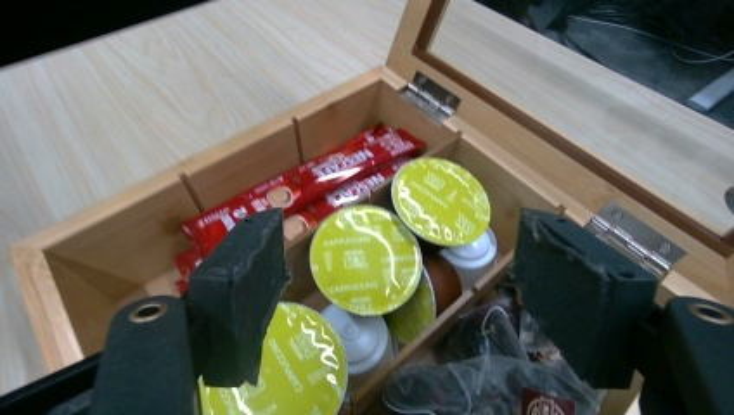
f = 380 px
### Tell which is farther away: pixel column 565, row 370 or pixel column 570, row 203.
pixel column 570, row 203

### Estimate depth: pixel column 495, row 229. Answer in inches. Roughly is fine. Don't use digits.
nine inches

### Camera-to-pixel column 300, row 317 range in inches? Roughly is fine. Don't use digits.
six inches

### Tell me the distance from the viewpoint to pixel column 54, row 85. Answer in inches. Roughly is fine. Don't use digits.
fourteen inches

### I'd like the distance from the camera to pixel column 326, row 215. Answer in inches. Roughly is fine. Don't use digits.
eight inches

### For this image, determine the depth of pixel column 414, row 388. Answer in inches. Roughly is fine. Don't use digits.
six inches

